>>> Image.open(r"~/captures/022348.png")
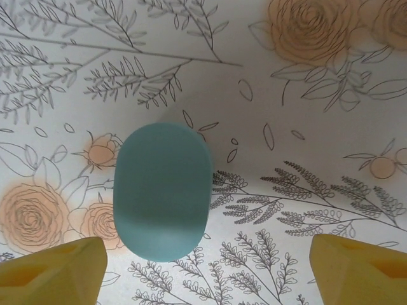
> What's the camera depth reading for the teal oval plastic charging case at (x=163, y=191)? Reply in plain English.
Depth: 3.7 in.
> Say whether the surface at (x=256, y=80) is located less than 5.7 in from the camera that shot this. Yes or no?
Yes
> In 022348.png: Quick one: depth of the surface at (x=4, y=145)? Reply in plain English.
About 5.1 in.
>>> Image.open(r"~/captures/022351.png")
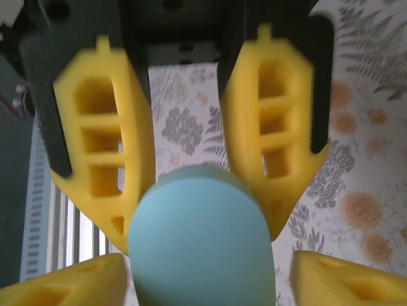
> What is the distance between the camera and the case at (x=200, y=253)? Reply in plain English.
It's 2.9 in away.
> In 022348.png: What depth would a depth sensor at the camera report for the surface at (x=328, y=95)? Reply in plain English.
Roughly 4.5 in from the viewpoint.
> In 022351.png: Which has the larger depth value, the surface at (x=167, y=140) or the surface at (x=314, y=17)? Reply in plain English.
The surface at (x=167, y=140) is the more distant one.
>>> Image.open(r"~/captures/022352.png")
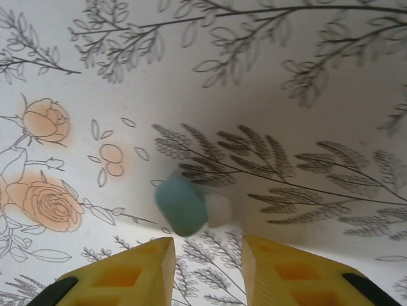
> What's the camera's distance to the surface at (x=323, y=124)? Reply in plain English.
I'd say 3.0 in.
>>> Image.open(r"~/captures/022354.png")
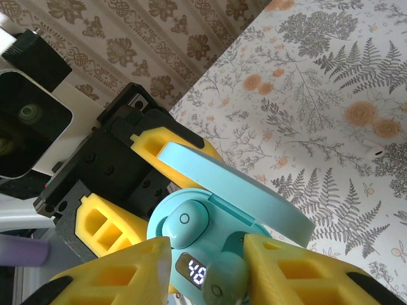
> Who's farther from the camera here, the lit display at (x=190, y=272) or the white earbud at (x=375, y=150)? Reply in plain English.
The white earbud, it's more distant.
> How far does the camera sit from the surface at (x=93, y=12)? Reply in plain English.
About 19.8 in from the camera.
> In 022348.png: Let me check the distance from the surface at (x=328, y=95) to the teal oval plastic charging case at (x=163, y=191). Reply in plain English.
My estimate is 3.4 in.
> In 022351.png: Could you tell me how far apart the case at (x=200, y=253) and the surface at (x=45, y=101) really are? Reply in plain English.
About 2.2 in, straight-line.
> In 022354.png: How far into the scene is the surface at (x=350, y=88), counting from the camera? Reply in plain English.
Roughly 15.1 in.
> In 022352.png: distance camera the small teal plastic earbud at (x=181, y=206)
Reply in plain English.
I'd estimate 3.6 in.
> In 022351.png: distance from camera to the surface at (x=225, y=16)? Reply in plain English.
The surface at (x=225, y=16) sits about 3.9 in away.
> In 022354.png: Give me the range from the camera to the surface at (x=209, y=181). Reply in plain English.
3.1 in, roughly.
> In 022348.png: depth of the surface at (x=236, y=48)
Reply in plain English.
About 4.5 in.
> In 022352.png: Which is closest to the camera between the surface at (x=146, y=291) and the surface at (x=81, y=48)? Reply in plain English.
Should be the surface at (x=146, y=291).
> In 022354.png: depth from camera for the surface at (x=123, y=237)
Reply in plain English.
It's about 4.5 in away.
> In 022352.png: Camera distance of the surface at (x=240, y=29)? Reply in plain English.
Its depth is about 2.7 in.
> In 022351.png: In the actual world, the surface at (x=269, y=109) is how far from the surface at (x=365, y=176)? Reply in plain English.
I get 11.5 in.
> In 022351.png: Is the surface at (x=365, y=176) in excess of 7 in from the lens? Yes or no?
Yes
